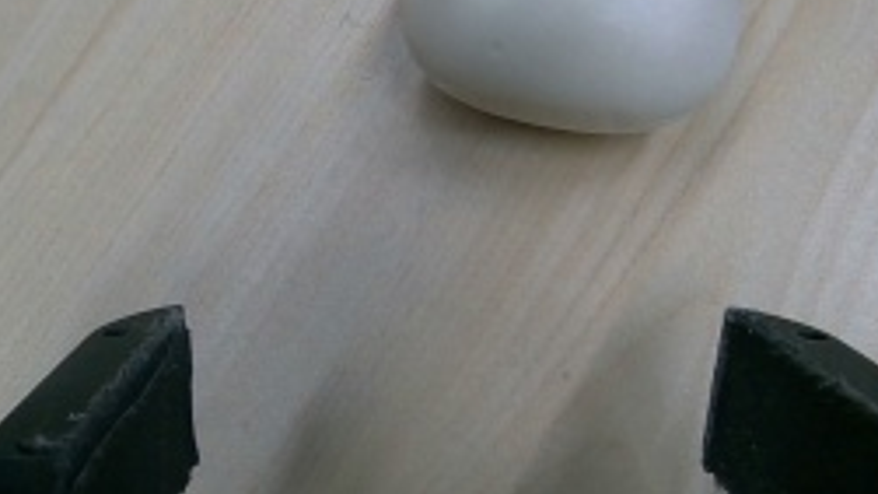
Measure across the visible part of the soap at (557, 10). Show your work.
Physical size ≈ 5.1 cm
Endpoints: (400, 10), (739, 10)
Size in pixels = 739 - 400 = 339 px
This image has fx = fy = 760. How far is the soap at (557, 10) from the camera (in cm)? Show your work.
Depth = focal length × physical size / size in pixels = 760 × 5.1 / 339 = 11.4 cm
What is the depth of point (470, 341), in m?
0.130
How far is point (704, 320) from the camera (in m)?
0.127
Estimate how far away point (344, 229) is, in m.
0.137
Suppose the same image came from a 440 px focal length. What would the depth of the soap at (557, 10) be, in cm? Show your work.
Depth = focal length × physical size / size in pixels = 440 × 5.1 / 339 = 6.6 cm
